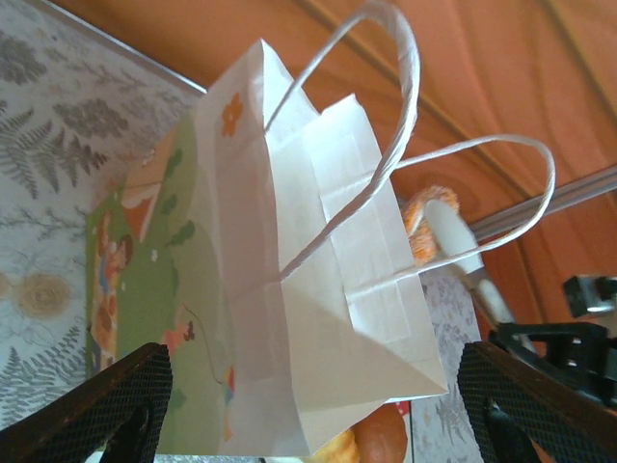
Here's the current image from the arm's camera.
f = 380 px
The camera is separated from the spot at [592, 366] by 328mm.
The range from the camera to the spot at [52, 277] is 331mm.
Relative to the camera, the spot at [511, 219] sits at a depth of 903mm.
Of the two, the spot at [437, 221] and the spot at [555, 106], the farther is the spot at [555, 106].
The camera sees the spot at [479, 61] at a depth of 558mm.
